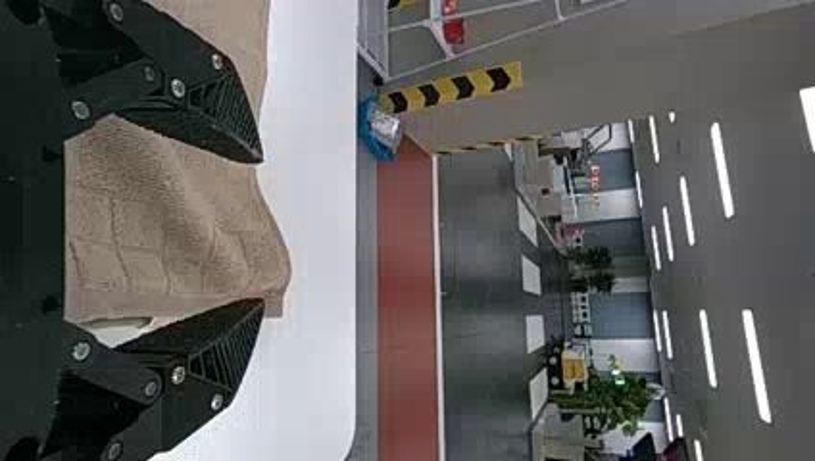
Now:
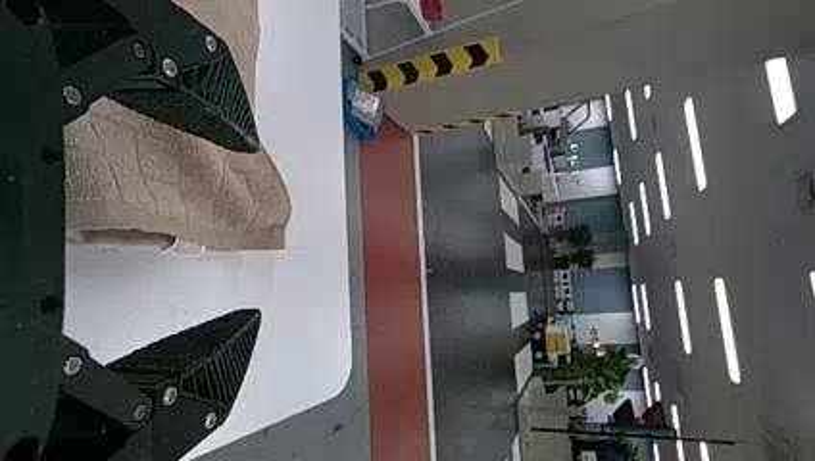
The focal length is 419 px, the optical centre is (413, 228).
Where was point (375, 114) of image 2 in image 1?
[395, 135]
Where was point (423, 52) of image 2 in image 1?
[445, 75]
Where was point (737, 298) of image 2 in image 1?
[767, 333]
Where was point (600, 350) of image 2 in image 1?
[619, 378]
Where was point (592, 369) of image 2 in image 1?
[611, 398]
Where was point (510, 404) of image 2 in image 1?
[524, 432]
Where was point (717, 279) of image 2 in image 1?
[745, 311]
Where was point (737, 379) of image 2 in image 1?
[767, 418]
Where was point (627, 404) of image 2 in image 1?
[647, 438]
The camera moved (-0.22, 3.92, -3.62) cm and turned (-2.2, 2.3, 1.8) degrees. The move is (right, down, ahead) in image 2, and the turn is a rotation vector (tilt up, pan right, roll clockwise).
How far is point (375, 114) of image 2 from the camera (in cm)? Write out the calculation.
In image 1: (395, 135)
Lens distortion: small
Without the rotation = (395, 135) rotated by (2.2, -2.3, -1.8) degrees = (375, 119)
Disparity in y = 119 - 114 = 5 px, too small to triangulate
Depth by eye ≈ 219.3 cm
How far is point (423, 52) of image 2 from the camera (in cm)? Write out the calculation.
In image 1: (445, 75)
Lens distortion: small
Without the rotation = (445, 75) rotated by (2.2, -2.3, -1.8) degrees = (423, 56)
Disparity in y = 56 - 52 = 4 px, too small to triangulate
Depth by eye ≈ 220.6 cm
